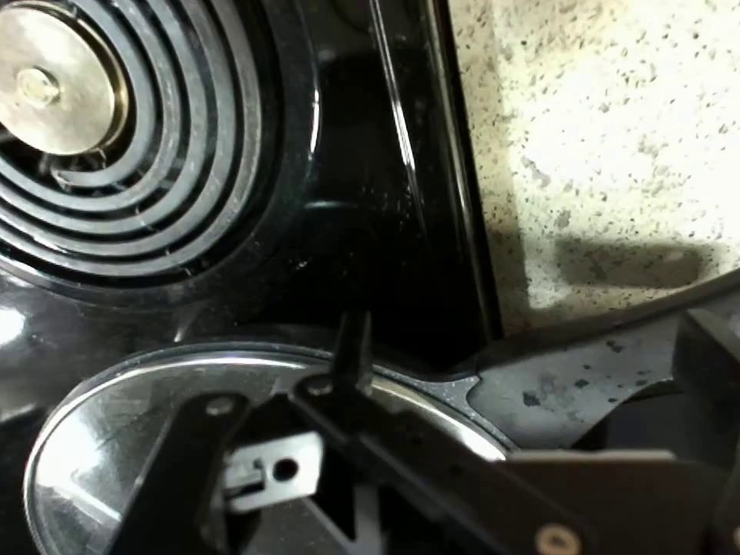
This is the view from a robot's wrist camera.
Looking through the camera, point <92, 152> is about 27cm away.
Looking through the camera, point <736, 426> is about 12cm away.
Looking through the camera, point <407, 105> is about 24cm away.
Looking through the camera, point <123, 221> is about 28cm away.
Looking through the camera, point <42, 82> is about 25cm away.
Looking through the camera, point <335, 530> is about 11cm away.
